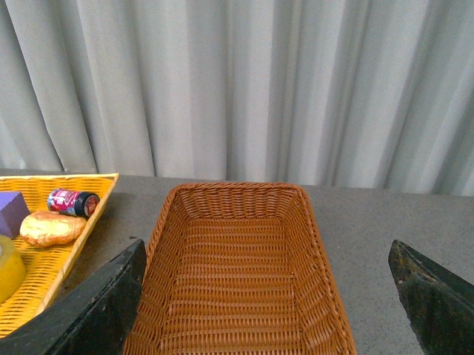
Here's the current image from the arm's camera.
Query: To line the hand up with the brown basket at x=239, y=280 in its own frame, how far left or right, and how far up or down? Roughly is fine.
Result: 0.01 metres to the left and 0.27 metres down
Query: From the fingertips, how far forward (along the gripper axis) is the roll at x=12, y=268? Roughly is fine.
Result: 0.21 metres
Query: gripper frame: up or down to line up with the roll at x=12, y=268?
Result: down
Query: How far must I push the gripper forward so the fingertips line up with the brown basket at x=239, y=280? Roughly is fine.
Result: 0.22 metres
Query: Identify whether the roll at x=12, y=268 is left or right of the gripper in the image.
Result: left
